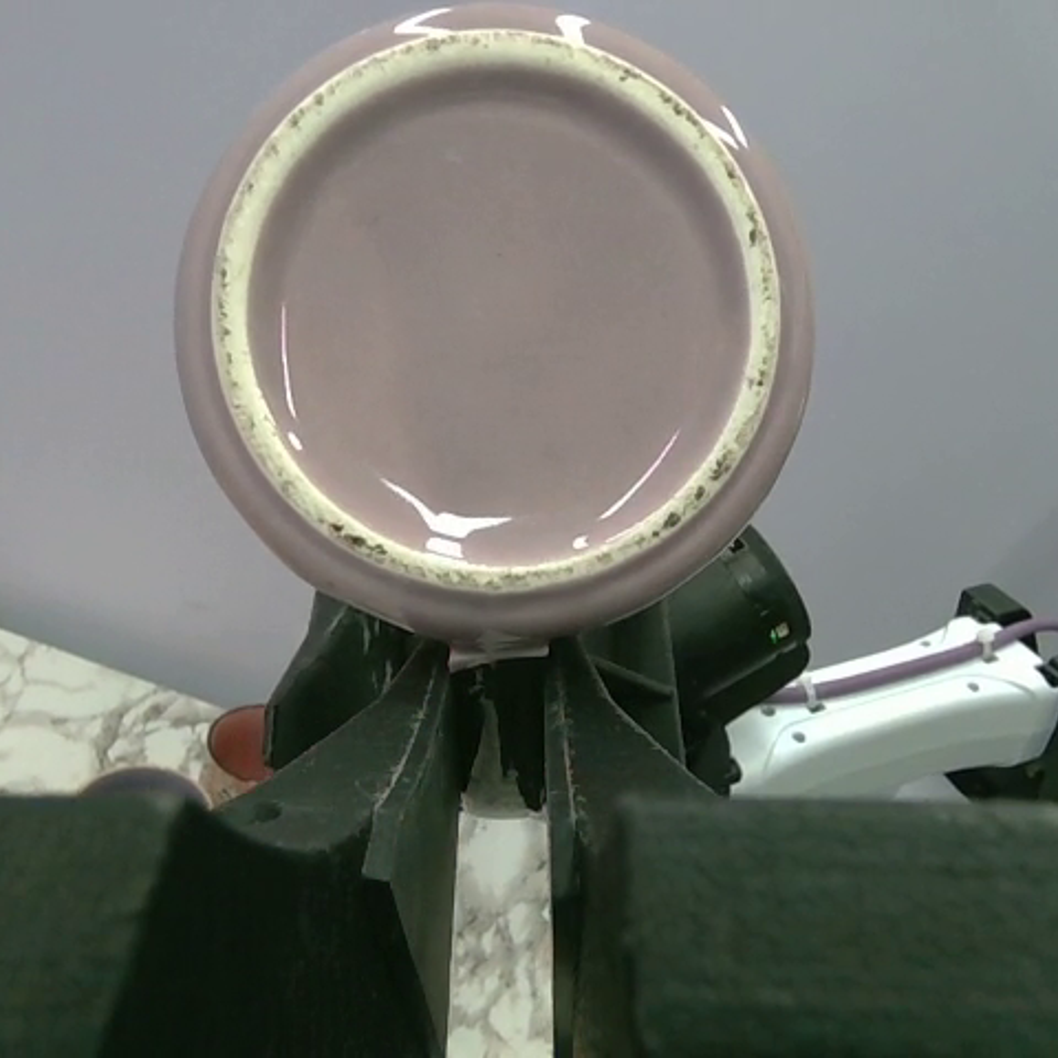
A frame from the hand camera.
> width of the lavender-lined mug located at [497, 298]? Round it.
The lavender-lined mug located at [497, 298] measures 8 centimeters across.
